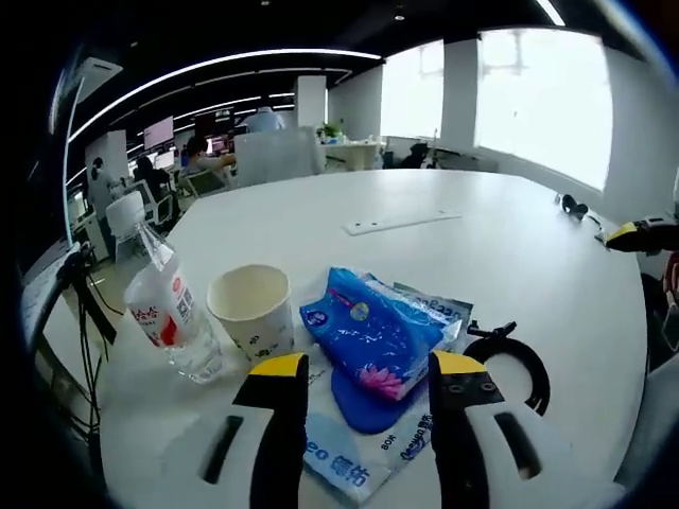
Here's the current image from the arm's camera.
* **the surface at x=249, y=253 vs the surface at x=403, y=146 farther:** the surface at x=403, y=146
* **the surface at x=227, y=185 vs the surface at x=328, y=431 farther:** the surface at x=227, y=185
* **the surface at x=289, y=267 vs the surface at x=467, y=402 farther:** the surface at x=289, y=267
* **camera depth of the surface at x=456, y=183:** 33 in
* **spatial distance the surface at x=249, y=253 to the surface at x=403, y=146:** 108 in
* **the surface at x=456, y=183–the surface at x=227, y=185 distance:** 79 in
